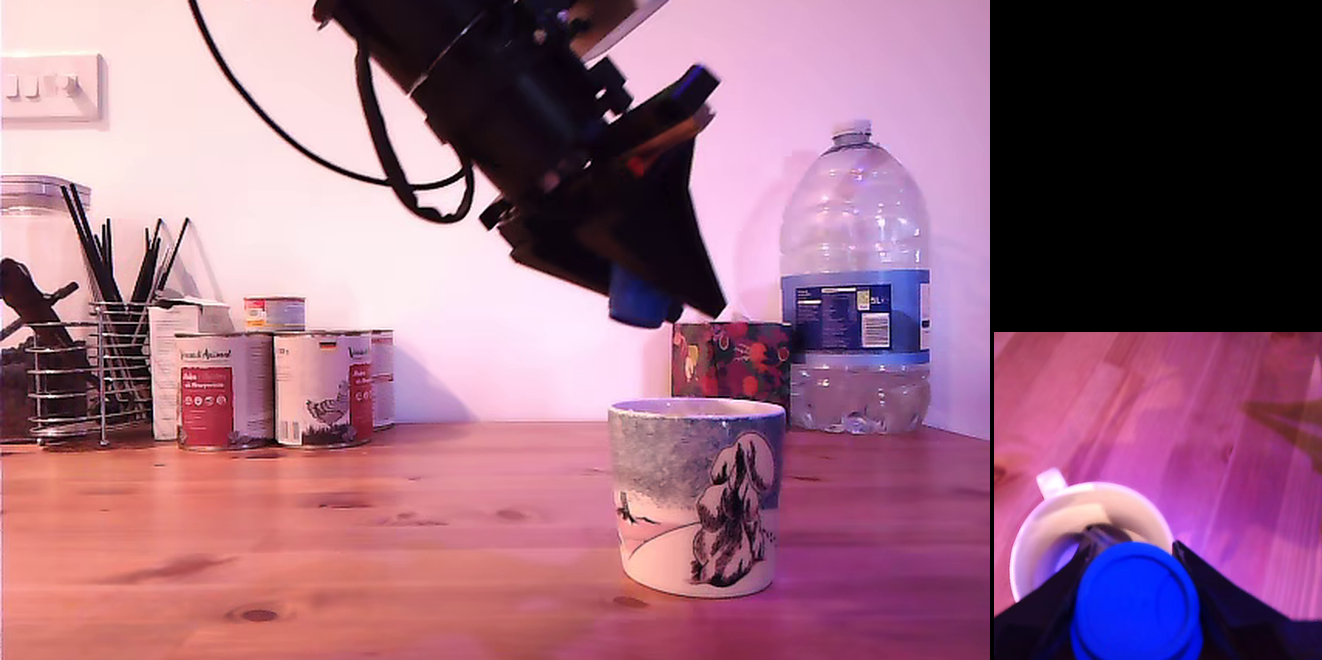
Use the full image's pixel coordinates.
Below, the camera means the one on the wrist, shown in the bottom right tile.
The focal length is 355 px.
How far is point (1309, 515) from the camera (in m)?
0.273
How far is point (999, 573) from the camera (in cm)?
24.9
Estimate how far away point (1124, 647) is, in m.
0.079
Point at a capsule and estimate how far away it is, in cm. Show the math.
Position in the image: (1137, 602)
Edges: (1075, 601), (1198, 601)
Span in the image = 1198 - 1075 = 123 px
Actual span ≈ 2.9 cm
Depth = focal length · actual span / span in the image = 355 · 2.9 / 123 = 8.4 cm
